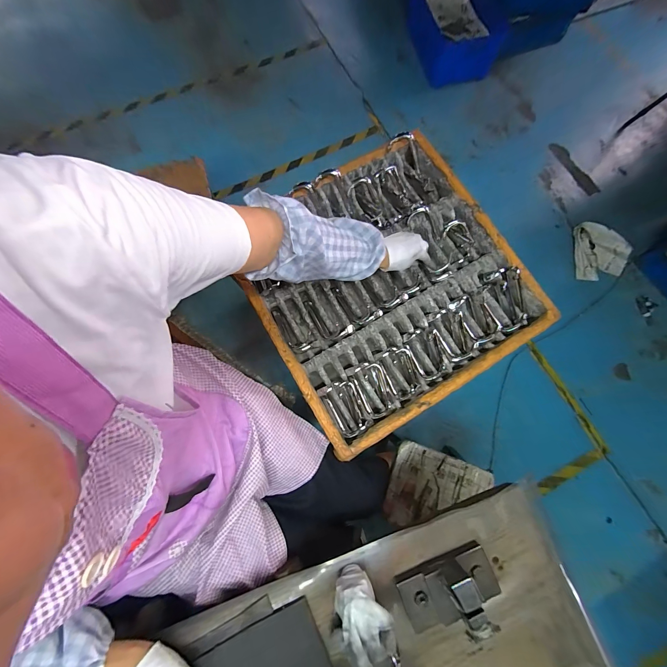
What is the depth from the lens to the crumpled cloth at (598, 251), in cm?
139.2
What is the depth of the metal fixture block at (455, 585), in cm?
38.2
